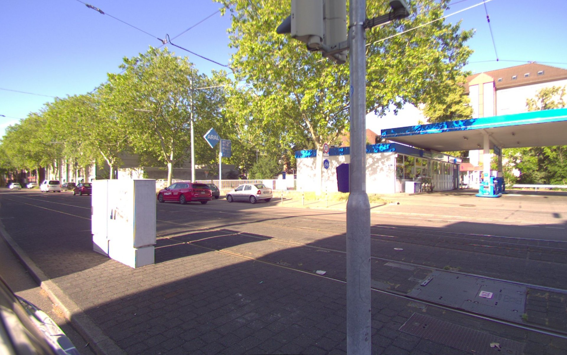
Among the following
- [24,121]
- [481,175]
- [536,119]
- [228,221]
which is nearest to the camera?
[228,221]

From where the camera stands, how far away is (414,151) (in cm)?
2599

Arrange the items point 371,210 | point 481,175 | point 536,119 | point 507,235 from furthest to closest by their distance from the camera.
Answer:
point 481,175
point 536,119
point 371,210
point 507,235

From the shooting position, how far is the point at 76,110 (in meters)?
42.5

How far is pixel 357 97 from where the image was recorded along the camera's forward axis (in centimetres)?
190

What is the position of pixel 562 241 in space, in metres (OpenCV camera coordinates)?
(6.17, 1.38, 6.42)

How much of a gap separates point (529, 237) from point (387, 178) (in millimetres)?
16413

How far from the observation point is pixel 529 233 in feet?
25.0

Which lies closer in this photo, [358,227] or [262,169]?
[358,227]

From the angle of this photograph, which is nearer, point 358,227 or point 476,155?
point 358,227

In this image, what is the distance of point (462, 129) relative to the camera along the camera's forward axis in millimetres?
19547

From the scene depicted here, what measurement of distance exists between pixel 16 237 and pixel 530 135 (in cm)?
3064

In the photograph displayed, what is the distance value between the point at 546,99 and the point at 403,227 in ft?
170

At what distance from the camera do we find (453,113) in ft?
171

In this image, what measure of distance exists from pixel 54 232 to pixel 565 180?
5043 cm

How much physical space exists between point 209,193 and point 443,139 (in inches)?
755

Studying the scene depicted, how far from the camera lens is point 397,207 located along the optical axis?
16345 millimetres

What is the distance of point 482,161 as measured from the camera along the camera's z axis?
49.3 m

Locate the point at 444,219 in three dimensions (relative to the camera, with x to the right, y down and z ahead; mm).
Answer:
(6491, 1631, 11585)

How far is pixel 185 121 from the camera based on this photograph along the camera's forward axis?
3290 cm

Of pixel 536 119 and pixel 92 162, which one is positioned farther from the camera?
pixel 92 162

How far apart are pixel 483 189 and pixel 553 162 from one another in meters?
9.57

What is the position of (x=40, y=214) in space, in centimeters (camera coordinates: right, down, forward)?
(-1075, 167, 1328)
